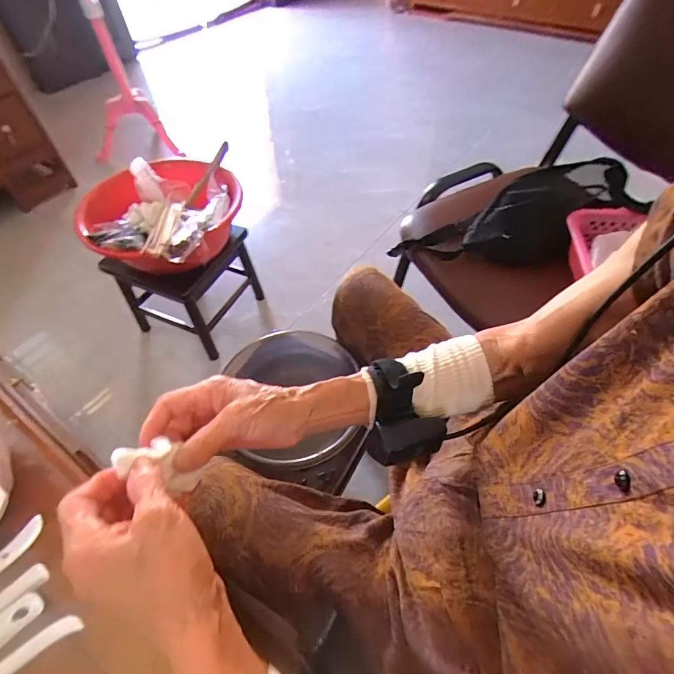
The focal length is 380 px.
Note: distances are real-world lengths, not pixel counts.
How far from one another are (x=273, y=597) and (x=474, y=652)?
7.50 inches

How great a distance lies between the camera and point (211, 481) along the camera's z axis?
420 mm

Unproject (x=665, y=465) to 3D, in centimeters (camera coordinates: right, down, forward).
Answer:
(15.6, 6.1, 18.2)

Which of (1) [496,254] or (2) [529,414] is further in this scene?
(1) [496,254]

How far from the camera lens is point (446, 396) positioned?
359 millimetres

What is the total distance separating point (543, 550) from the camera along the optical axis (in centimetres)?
24.0

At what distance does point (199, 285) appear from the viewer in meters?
0.980

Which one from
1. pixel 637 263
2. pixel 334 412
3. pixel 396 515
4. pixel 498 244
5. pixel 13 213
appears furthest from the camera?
pixel 13 213

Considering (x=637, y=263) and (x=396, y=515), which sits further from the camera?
(x=396, y=515)

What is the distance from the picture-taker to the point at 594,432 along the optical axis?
0.239 m

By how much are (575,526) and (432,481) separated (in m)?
0.183

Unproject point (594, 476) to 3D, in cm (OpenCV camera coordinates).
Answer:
(15.4, 8.3, 22.8)

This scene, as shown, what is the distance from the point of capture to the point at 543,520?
250 mm

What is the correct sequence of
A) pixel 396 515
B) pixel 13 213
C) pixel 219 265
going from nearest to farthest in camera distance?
pixel 396 515
pixel 219 265
pixel 13 213

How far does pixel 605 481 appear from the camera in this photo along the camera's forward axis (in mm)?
219

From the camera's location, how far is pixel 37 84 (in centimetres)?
157.7

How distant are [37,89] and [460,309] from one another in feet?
6.347

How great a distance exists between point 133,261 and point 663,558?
887 millimetres

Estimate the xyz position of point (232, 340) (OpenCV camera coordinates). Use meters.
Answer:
(-0.302, 0.011, 1.101)

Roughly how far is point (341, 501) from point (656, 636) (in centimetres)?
39.4

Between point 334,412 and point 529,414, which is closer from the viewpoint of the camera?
point 529,414

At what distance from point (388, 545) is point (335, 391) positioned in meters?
0.239

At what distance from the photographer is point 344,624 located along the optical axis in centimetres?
37.1
